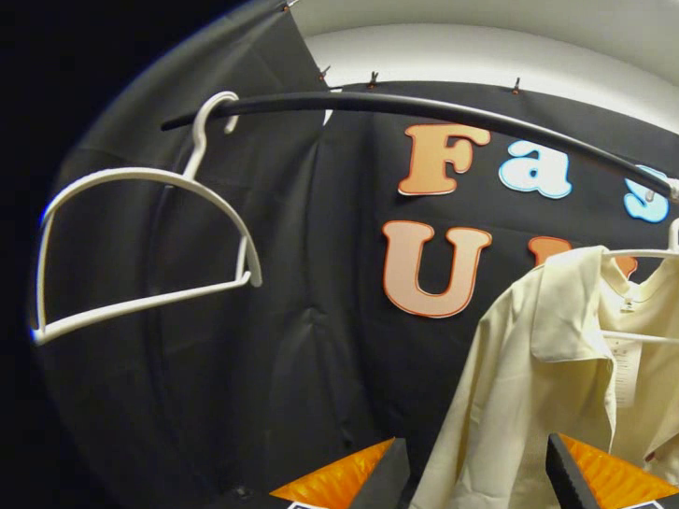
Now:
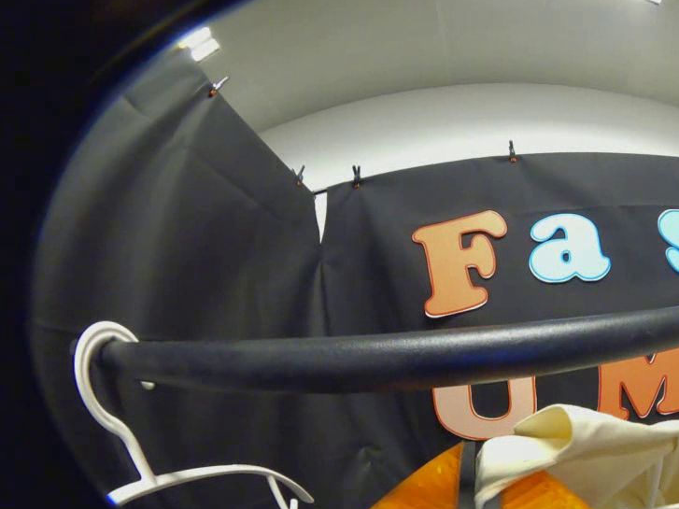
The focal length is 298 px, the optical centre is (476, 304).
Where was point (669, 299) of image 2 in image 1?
[615, 233]
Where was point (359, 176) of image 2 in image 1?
[375, 80]
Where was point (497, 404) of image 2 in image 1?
[439, 279]
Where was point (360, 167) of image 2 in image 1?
[378, 74]
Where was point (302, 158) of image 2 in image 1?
[331, 60]
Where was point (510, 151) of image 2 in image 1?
[515, 85]
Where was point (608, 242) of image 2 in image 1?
[575, 173]
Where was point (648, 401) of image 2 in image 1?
hidden
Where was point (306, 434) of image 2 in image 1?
[266, 280]
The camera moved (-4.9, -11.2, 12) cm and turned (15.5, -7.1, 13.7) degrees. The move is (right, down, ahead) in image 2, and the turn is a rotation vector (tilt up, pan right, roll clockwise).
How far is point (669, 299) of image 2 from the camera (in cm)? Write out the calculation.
Same point in image 1: (615, 233)
Lens distortion: too large to triangulate
Depth by eye ~ 70.2 cm
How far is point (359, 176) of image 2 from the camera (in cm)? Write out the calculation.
Same point in image 1: (375, 80)
Lens distortion: too large to triangulate
Depth by eye ~ 99.0 cm
